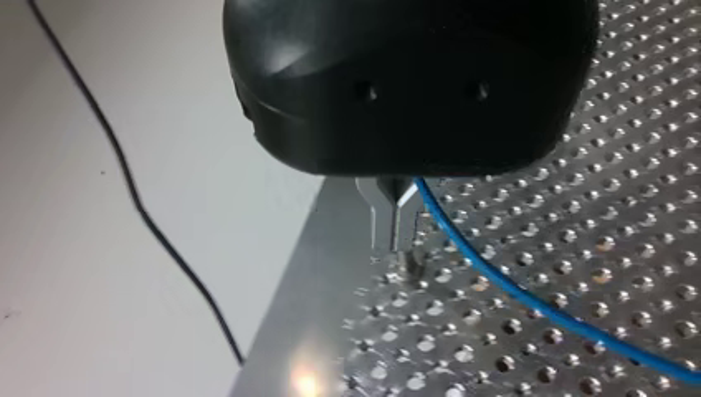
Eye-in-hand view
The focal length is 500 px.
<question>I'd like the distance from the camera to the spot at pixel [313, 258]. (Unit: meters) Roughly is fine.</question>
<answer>Roughly 0.30m.</answer>
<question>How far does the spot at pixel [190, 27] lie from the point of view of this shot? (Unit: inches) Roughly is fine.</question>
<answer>It's 19in away.</answer>
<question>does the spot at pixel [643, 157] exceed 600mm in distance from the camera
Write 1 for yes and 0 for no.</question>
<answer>0</answer>
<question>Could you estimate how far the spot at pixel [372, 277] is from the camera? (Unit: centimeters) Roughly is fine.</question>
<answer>Roughly 29cm from the viewpoint.</answer>
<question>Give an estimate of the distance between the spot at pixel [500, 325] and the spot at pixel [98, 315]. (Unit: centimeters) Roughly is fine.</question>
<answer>Looks like 25cm.</answer>
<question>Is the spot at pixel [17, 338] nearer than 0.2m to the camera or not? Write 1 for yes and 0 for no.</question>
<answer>0</answer>
